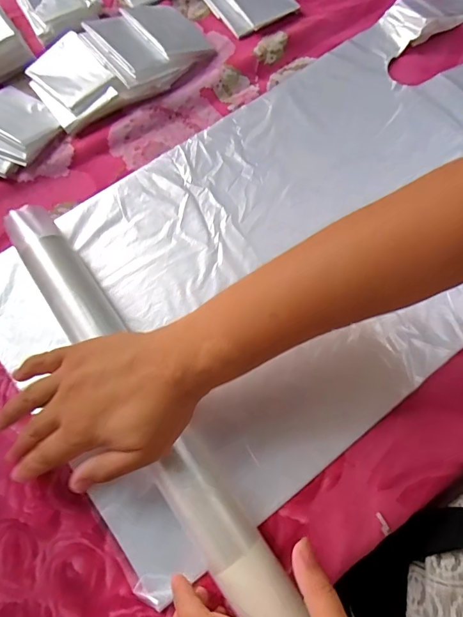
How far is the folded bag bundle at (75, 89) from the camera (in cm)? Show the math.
Edges: (47, 50), (102, 117)
Real size ≈ 8.5 cm
Size in the image = √((102 − 47)² + (117 − 50)²) = 87 px
Focal length ≈ 400 px
Depth = focal length × real size / size in the image = 400 × 8.5 / 87 = 39.1 cm
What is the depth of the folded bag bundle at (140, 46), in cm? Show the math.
Edges: (120, 9), (174, 80)
Real size ≈ 9.1 cm
Size in the image = √((174 − 120)² + (80 − 9)²) = 89 px
Depth = focal length × real size / size in the image = 400 × 9.1 / 89 = 40.9 cm
